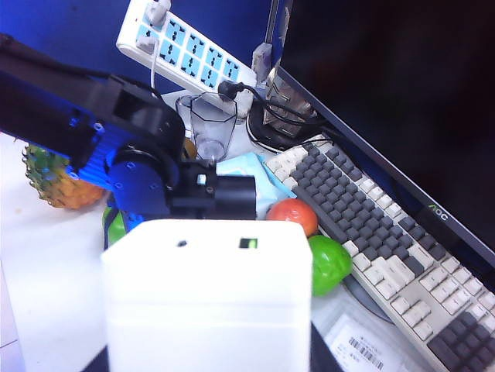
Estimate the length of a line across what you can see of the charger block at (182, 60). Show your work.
Physical size ≈ 10.6 cm
Endpoints: (171, 81), (199, 31)
Size in the image = √((199 - 171)² + (81 - 31)²) = 57 px
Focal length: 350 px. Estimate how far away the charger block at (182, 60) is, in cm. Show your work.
Distance from the camera = focal length · physical size / size in the image = 350 · 10.6 / 57 = 65.1 cm
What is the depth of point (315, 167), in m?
0.595
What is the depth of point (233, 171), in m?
0.569
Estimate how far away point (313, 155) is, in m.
0.610
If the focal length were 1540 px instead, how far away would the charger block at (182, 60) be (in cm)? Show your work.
Distance from the camera = focal length · physical size / size in the image = 1540 · 10.6 / 57 = 286.4 cm
